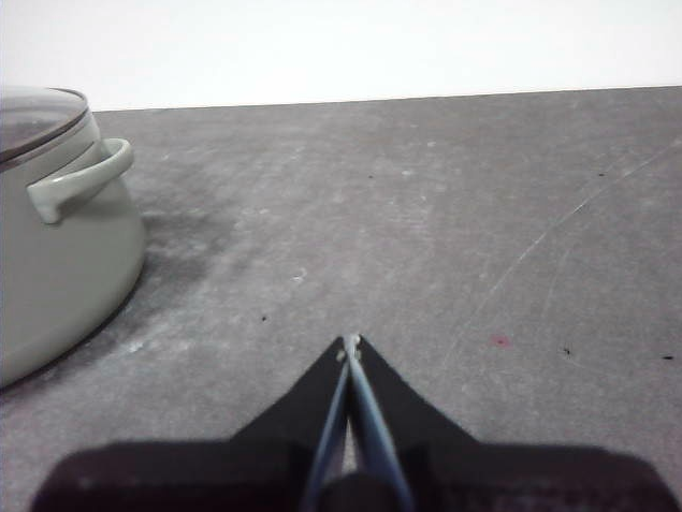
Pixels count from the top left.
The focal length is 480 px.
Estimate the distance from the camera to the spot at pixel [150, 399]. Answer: 29.1 cm
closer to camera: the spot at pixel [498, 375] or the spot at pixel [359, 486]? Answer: the spot at pixel [359, 486]
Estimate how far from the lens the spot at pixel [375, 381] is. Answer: 10.1 cm
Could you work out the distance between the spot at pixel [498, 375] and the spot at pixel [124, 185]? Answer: 28.9 cm
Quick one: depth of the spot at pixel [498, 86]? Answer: 70.6 cm
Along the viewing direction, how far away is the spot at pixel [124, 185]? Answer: 35.9 cm
